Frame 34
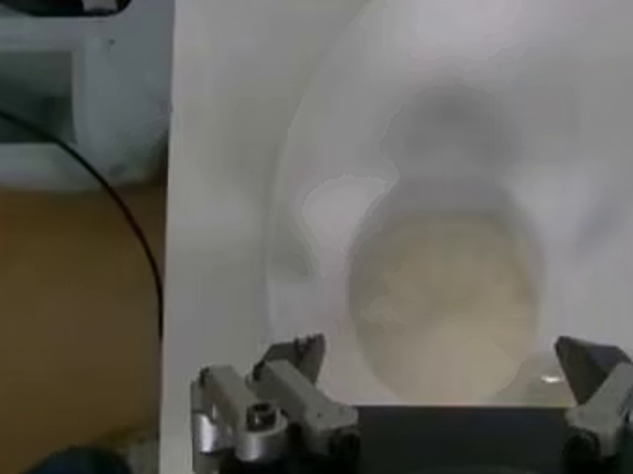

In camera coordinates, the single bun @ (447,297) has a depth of 0.270 m.
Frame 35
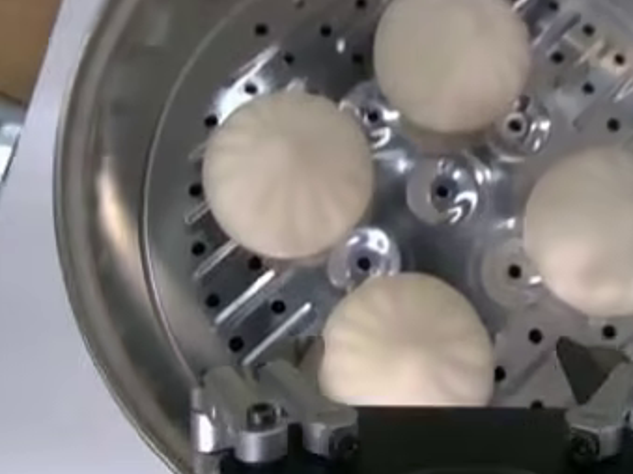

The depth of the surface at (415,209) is 0.303 m.
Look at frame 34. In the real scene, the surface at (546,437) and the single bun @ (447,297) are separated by 0.124 m, point to point.
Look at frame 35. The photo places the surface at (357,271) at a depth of 0.301 m.
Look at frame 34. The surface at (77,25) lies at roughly 0.862 m from the camera.
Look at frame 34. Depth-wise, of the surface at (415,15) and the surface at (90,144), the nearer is the surface at (415,15).
